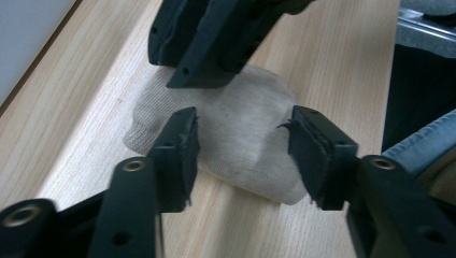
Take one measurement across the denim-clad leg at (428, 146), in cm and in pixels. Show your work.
Actual size ≈ 2.8 cm
Opposite edges: (418, 131), (436, 159)
Size in the image = √((436 - 418)² + (159 - 131)²) = 33 px
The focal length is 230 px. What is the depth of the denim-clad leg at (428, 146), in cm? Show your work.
Distance from the camera = focal length · actual size / size in the image = 230 · 2.8 / 33 = 19.5 cm
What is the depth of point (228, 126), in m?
0.108
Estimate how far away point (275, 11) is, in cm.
7.0
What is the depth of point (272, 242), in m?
0.120
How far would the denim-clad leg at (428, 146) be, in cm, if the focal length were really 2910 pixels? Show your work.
Distance from the camera = focal length · actual size / size in the image = 2910 · 2.8 / 33 = 246.9 cm
